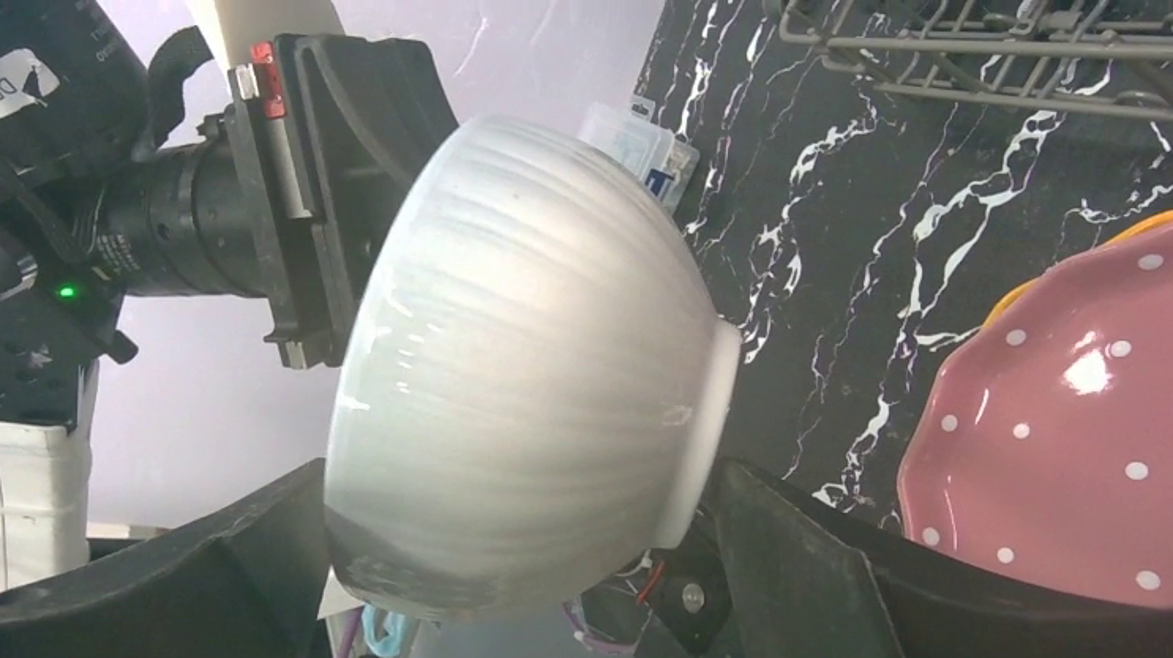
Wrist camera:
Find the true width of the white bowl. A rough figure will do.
~3 inches.
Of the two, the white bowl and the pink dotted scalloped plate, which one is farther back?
The pink dotted scalloped plate.
